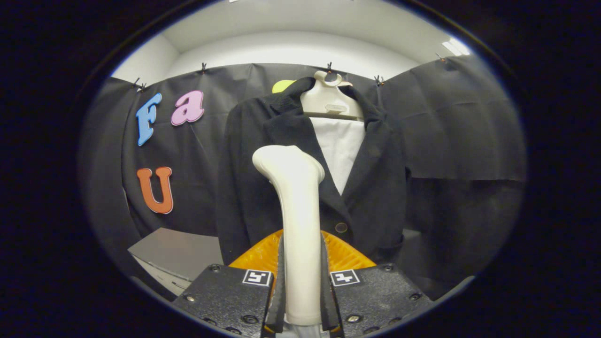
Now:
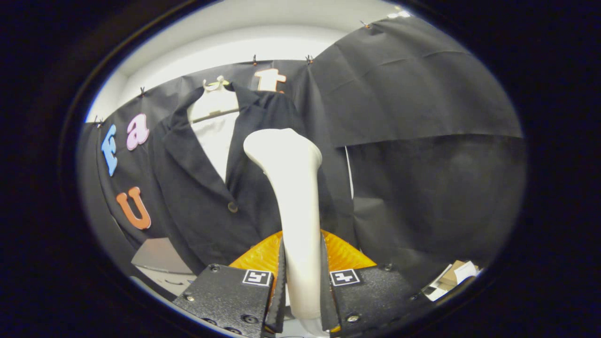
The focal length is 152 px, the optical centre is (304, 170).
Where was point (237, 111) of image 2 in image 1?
[361, 120]
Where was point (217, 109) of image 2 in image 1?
[337, 110]
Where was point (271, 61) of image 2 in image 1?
[345, 73]
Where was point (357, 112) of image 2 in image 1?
[425, 145]
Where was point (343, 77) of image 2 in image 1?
[417, 108]
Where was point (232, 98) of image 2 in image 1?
[352, 103]
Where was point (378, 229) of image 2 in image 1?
[407, 260]
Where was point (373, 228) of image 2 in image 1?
[403, 258]
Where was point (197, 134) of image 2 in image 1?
[316, 131]
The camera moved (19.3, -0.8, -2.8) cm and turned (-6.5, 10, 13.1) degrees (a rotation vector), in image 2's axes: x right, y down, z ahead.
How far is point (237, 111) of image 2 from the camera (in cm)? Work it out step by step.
Match in image 1: (361, 120)
Lens distortion: too large to triangulate
Depth ≈ 30.9 cm
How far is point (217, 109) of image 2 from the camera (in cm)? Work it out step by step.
Match in image 1: (337, 110)
Lens distortion: too large to triangulate
Depth ≈ 29.2 cm
